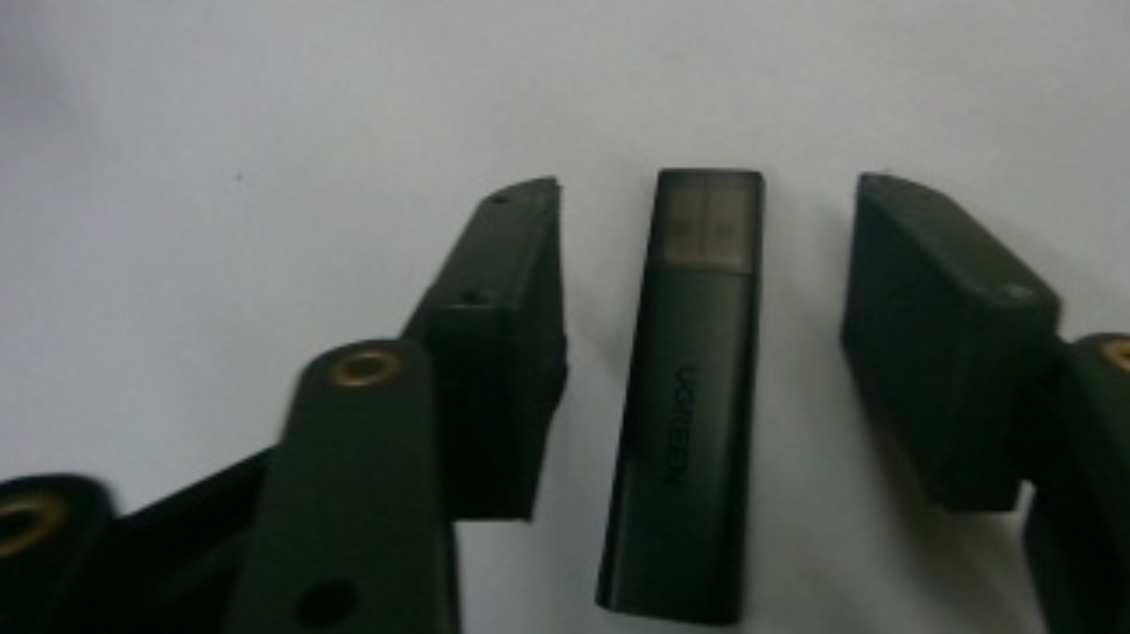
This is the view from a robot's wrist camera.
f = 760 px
### How much jaw opening does the USB drive require?
1.6 centimeters

### Depth estimate for the USB drive, please.
9.6 centimeters

### Give me the longest visible dimension of the USB drive.
6.0 centimeters

